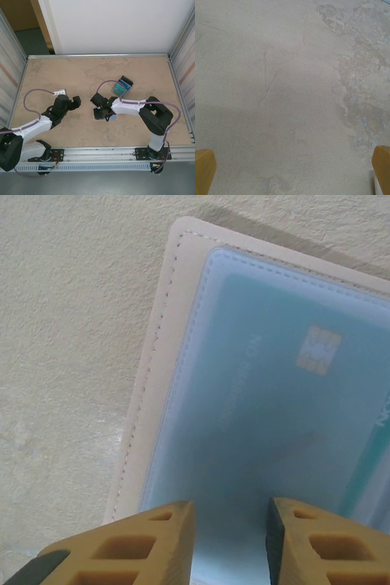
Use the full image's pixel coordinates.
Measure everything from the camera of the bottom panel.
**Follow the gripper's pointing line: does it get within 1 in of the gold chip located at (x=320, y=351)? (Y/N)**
N

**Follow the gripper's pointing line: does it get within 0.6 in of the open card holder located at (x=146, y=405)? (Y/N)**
N

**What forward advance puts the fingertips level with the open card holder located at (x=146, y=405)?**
0.8 in

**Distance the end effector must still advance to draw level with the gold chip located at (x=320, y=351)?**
0.5 in

